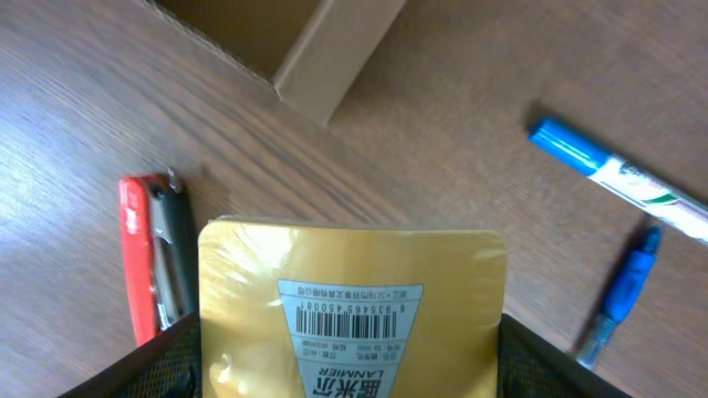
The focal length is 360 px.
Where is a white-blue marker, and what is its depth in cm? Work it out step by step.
Position in the image: (635, 186)
Endpoints: (615, 193), (631, 165)
Apparent span = √((631 - 615)² + (193 - 165)²) = 32 px
Real span ≈ 1.6 cm
Depth = focal length · real span / apparent span = 360 · 1.6 / 32 = 18.0 cm
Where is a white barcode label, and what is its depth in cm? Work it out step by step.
Position in the image: (350, 321)
Endpoints: (291, 338), (405, 342)
Apparent span = √((405 - 291)² + (342 - 338)²) = 114 px
Real span ≈ 2.5 cm
Depth = focal length · real span / apparent span = 360 · 2.5 / 114 = 7.9 cm
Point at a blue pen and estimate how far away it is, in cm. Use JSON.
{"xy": [623, 294], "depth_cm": 19.5}
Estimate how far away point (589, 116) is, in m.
0.193
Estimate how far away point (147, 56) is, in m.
0.202
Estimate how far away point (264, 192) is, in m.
0.209
